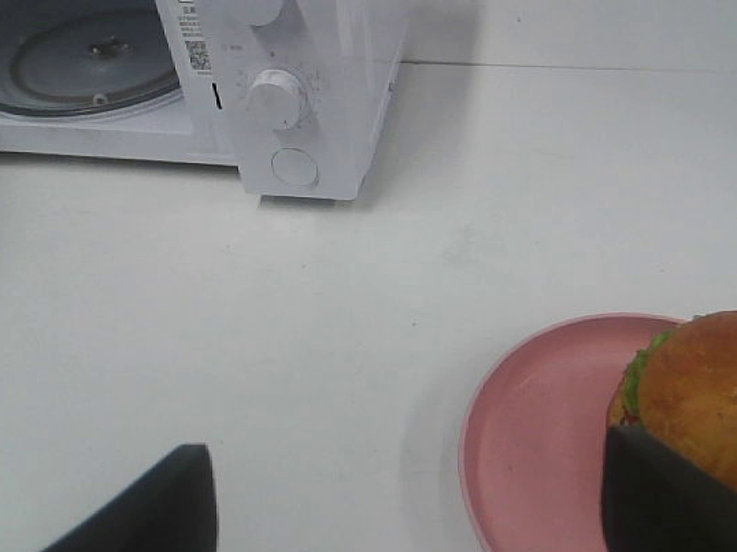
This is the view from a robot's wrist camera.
Looking at the image, does the pink plate at x=534, y=478 sit to the right of the end effector?
Answer: yes
is the gripper right of the burger at x=734, y=411
Answer: no
Question for the scene: gripper goes 40cm ahead in its facing direction — is the pink plate at x=534, y=478 still beyond it?
Answer: no
